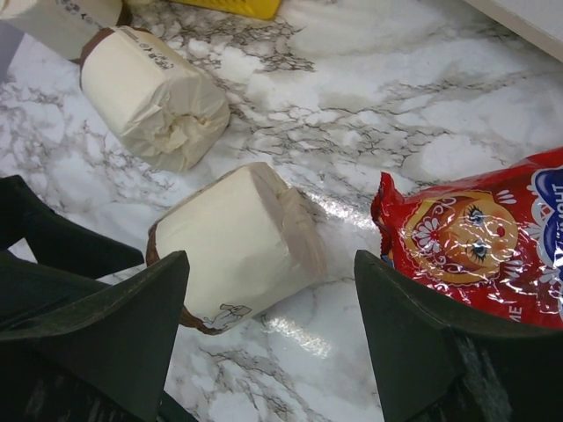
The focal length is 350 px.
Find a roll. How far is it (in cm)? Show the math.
Pixel: (164, 110)
Edges: (115, 135), (181, 57)
Size in pixels = √((181 - 115)² + (135 - 57)²) = 102 px
True size ≈ 9.9 cm
Distance = focal length × true size / size in pixels = 350 × 9.9 / 102 = 34.0 cm
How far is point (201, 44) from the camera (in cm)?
43.3
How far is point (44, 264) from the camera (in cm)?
27.8
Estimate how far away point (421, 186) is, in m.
0.30
